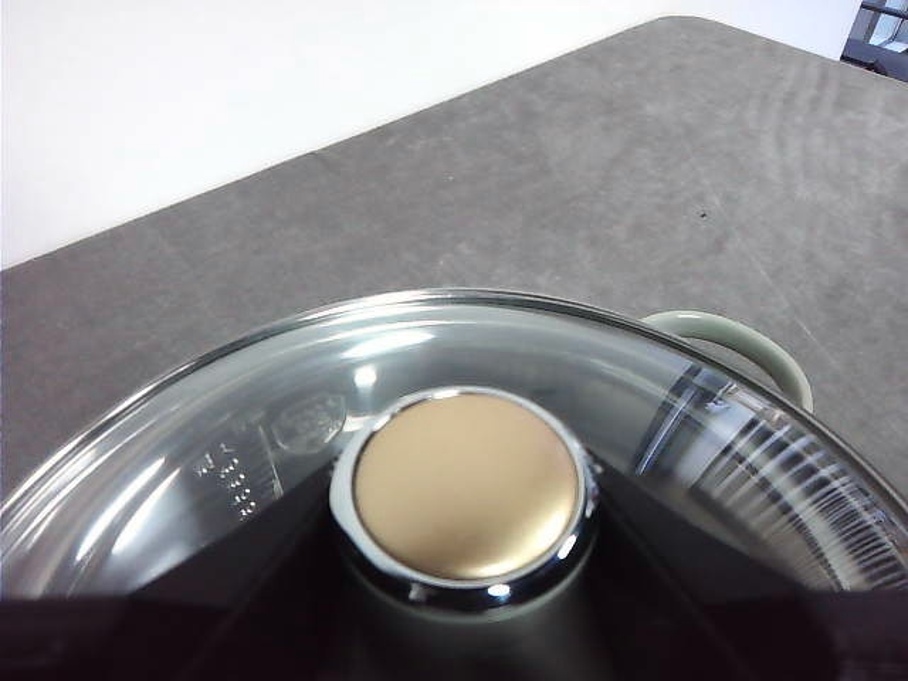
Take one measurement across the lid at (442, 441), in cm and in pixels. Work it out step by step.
True size ≈ 18.0 cm
Opposite edges: (69, 445), (838, 438)
Apparent size = √((838 - 69)² + (445 - 438)²) = 769 px
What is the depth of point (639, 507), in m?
0.103
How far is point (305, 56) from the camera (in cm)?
53.3
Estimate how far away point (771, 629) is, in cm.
6.2
